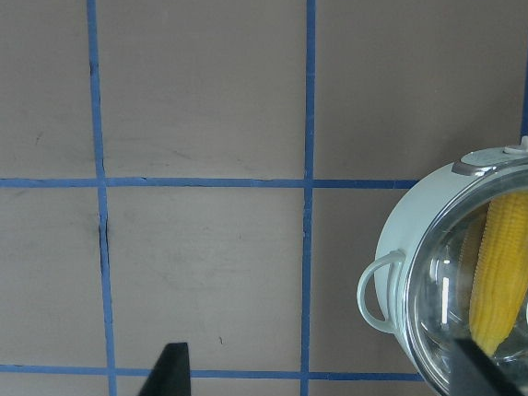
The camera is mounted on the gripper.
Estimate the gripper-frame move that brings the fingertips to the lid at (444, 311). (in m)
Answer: 0.160 m right, 0.095 m down, 0.285 m forward
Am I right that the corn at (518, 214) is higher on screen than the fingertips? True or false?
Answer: true
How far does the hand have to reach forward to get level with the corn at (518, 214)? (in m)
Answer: approximately 0.238 m
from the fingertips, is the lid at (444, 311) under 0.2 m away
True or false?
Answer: false
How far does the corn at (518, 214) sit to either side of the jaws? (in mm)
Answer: 207 mm right
